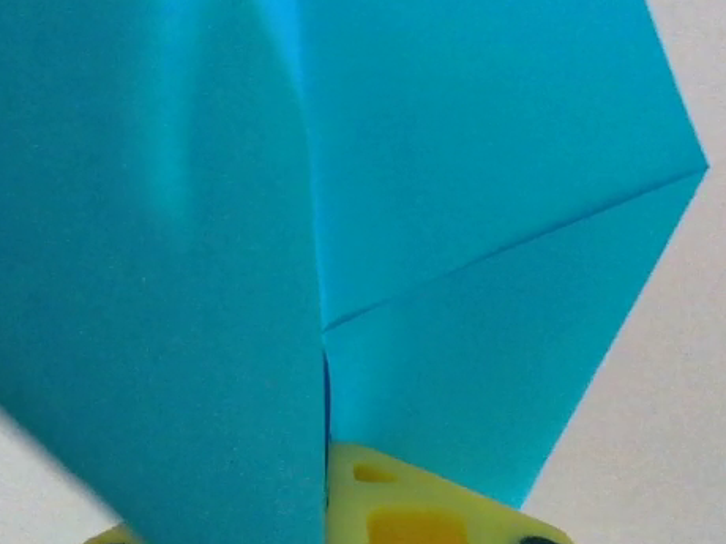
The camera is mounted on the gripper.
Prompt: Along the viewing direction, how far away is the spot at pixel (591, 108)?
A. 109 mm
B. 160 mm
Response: A

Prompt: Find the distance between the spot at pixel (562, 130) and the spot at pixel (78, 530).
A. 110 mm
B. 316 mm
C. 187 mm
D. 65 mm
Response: A

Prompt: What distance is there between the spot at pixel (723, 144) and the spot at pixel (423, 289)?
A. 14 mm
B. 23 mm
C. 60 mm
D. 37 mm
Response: C

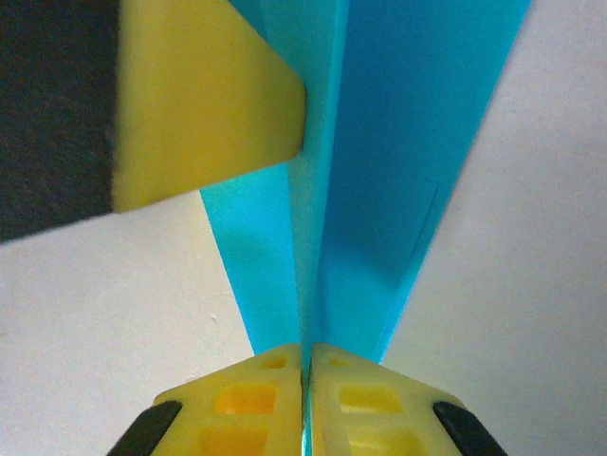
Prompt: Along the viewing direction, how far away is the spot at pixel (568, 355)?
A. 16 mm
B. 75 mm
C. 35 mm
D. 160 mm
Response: B

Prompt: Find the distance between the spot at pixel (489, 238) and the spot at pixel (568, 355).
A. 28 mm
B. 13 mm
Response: A

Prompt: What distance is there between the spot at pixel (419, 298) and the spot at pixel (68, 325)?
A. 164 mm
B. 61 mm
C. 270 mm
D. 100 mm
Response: A

